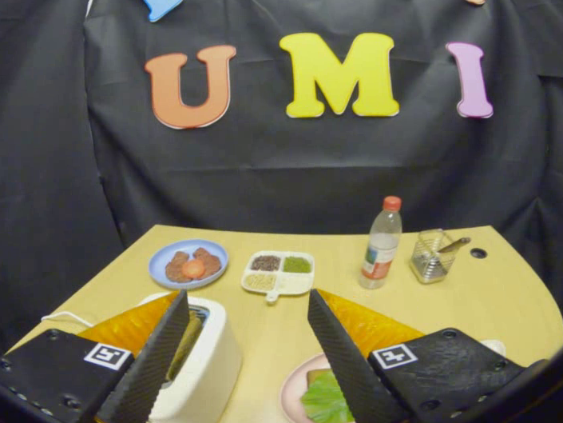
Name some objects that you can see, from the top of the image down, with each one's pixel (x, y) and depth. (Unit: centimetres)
- yellow letter M: [365, 66], 67.9 cm
- orange letter U: [168, 106], 80.3 cm
- plastic bottle: [386, 230], 42.9 cm
- blue plate: [157, 262], 59.7 cm
- brown meat piece: [173, 269], 56.8 cm
- white divided dish: [275, 284], 51.9 cm

